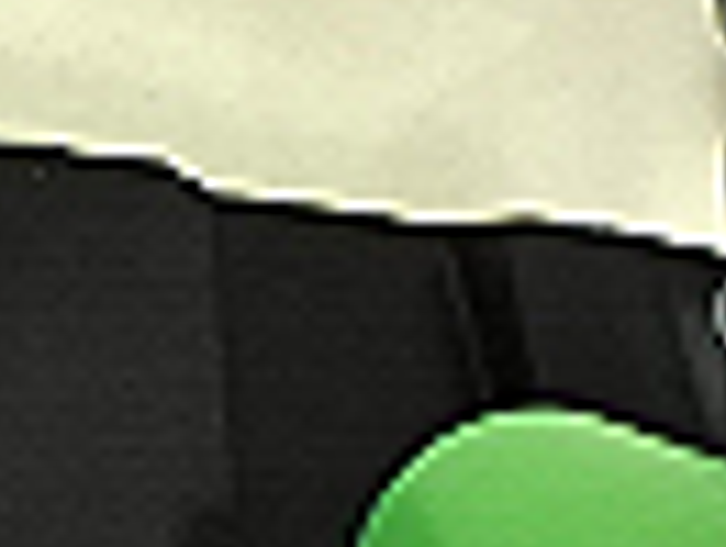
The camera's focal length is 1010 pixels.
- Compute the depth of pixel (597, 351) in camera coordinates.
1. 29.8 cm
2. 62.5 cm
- 2.
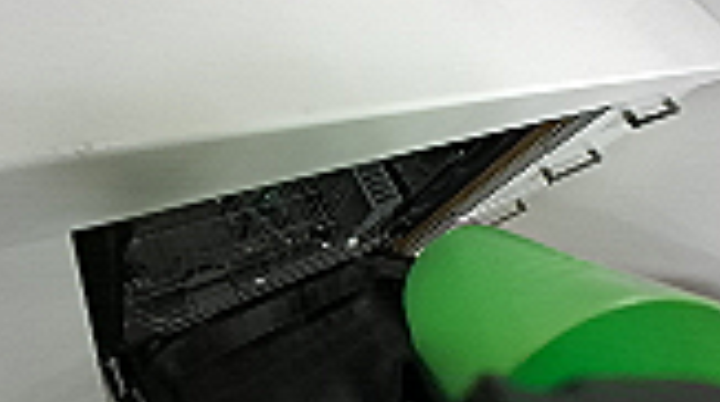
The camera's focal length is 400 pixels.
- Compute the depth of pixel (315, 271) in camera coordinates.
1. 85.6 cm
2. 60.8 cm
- 1.
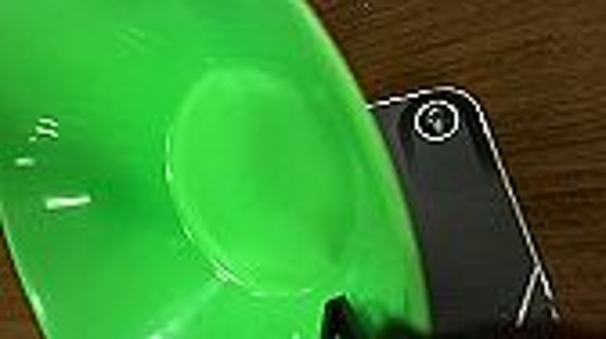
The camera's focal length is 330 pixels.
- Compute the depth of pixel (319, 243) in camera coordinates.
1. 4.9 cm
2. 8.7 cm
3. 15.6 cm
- 3.
